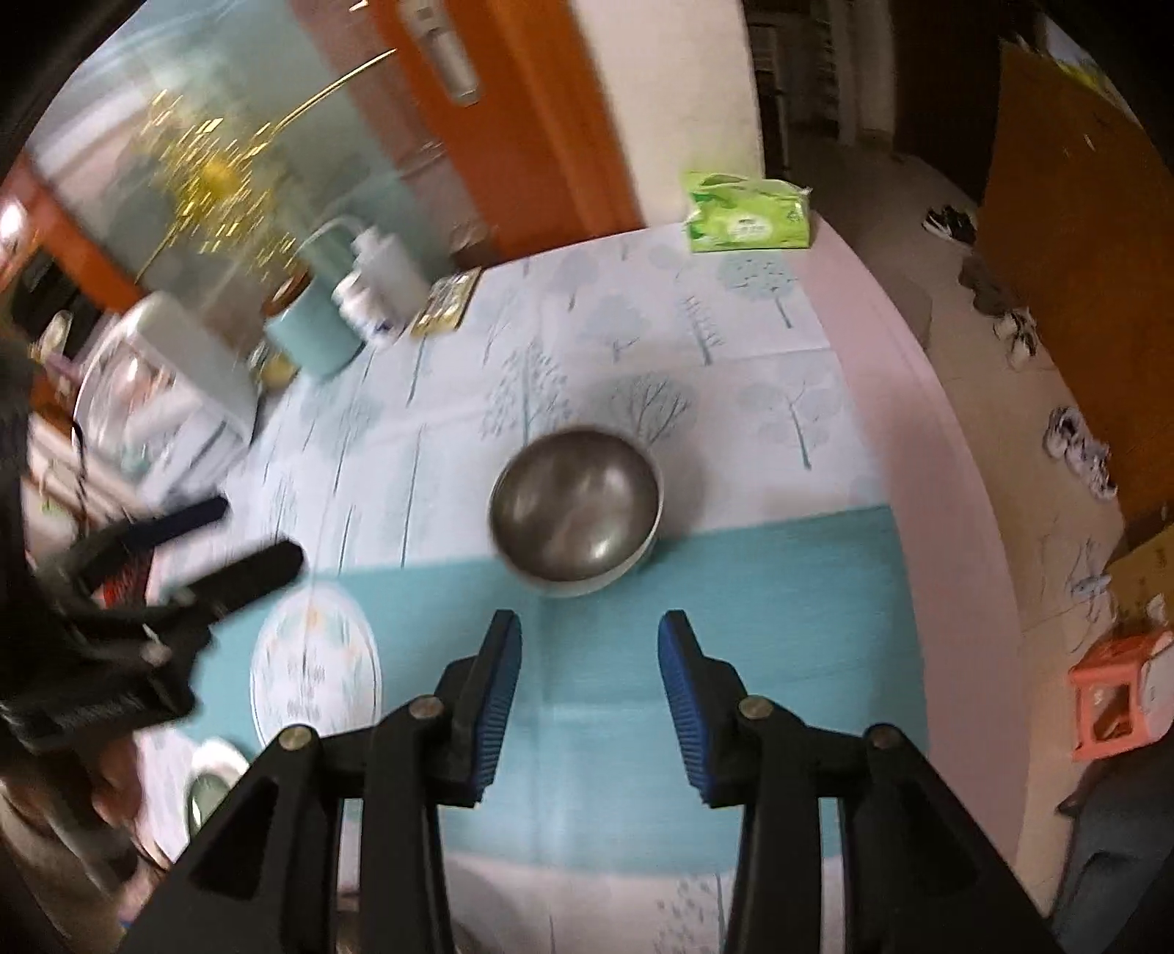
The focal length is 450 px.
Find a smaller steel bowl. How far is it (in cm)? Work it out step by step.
Location: (577, 505)
Edges: (523, 577), (628, 440)
Size in the image = √((628 - 523)² + (577 - 440)²) = 173 px
Physical size ≈ 10.3 cm
Distance = focal length · physical size / size in the image = 450 · 10.3 / 173 = 26.8 cm
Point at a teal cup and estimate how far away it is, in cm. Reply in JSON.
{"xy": [312, 332], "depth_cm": 45.0}
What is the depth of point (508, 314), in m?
0.449
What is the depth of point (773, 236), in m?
0.370
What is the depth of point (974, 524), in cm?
23.0
